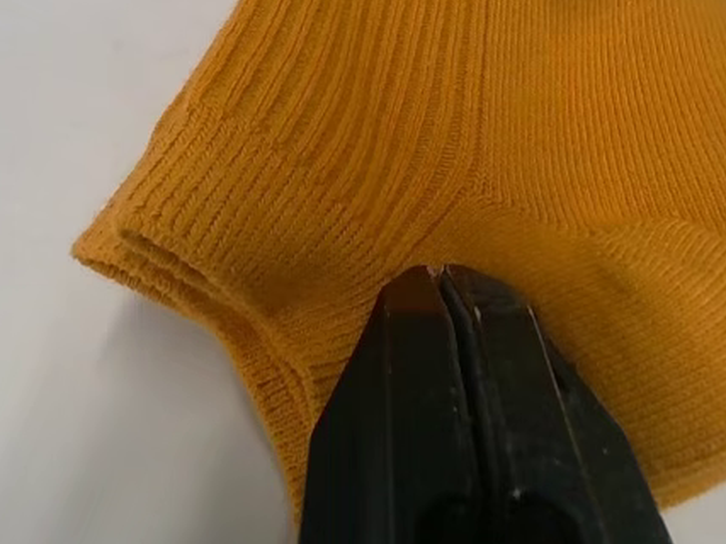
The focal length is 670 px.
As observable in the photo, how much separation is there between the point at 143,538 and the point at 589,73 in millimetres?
99

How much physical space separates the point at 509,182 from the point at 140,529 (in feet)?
0.24

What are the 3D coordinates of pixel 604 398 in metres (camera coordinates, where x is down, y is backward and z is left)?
(0.015, -0.083, -0.030)

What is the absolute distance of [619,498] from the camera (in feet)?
0.19

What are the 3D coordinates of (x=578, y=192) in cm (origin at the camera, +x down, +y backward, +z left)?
(-1.2, -10.3, -3.4)

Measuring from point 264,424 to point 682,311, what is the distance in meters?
0.06

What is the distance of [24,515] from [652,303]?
0.295 feet

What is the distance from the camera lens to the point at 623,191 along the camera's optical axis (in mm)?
102

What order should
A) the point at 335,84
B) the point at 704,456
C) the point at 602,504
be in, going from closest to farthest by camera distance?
the point at 602,504 < the point at 704,456 < the point at 335,84

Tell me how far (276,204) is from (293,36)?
0.03m

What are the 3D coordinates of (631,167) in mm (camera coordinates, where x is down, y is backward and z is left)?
(-16, -103, -42)

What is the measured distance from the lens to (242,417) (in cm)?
9.6

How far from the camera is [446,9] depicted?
0.11m

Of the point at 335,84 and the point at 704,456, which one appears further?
the point at 335,84

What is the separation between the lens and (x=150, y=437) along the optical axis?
9.8 cm

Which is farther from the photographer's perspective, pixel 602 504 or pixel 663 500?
pixel 663 500

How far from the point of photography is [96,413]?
0.10 metres

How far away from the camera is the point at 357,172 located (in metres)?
0.10

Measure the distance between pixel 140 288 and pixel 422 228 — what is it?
0.04 m

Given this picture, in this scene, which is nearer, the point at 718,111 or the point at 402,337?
the point at 402,337

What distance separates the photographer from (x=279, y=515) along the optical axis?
0.09 m

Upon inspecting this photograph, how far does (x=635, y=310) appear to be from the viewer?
0.282 ft

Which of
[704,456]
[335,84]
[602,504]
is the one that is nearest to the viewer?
[602,504]
